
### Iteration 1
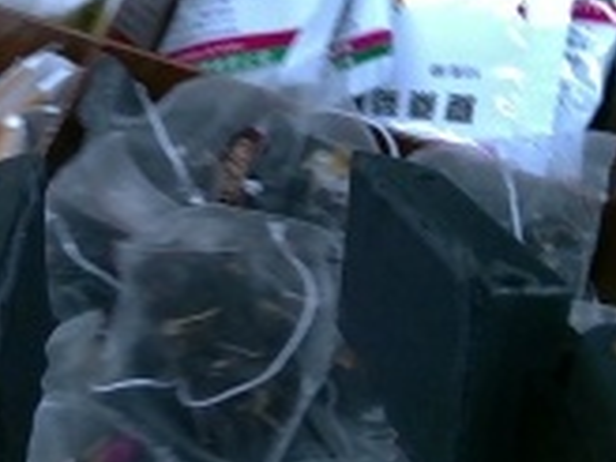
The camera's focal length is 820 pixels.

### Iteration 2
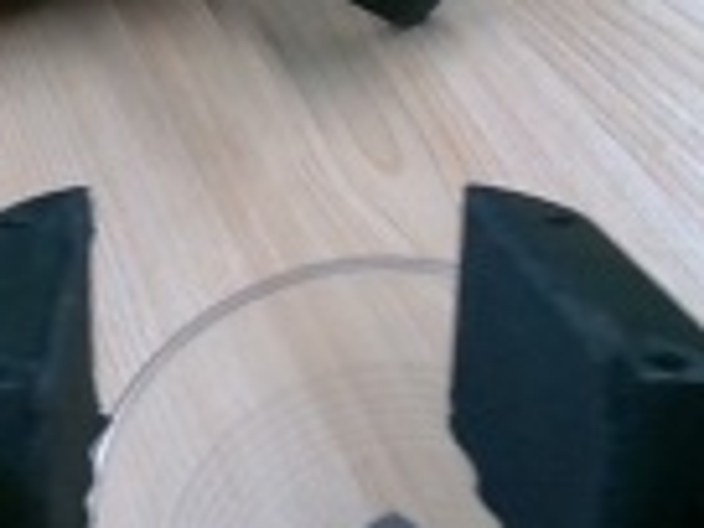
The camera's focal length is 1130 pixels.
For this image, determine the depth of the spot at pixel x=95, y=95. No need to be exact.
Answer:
12 inches
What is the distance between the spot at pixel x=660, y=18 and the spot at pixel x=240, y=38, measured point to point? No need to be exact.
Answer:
4 inches
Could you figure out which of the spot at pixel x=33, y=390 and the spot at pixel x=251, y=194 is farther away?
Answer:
the spot at pixel x=251, y=194
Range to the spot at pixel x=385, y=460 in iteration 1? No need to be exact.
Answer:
6 inches
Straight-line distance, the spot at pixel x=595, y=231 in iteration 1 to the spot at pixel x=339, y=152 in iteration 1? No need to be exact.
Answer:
2 inches
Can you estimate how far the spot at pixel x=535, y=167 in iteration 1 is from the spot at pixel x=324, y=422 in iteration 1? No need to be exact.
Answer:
3 inches
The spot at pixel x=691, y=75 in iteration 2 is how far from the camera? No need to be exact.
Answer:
11 inches
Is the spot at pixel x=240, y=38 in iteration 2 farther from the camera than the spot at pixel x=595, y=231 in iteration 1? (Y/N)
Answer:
Y
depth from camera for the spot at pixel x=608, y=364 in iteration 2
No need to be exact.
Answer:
3 inches
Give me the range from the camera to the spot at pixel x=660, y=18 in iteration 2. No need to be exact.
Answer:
12 inches
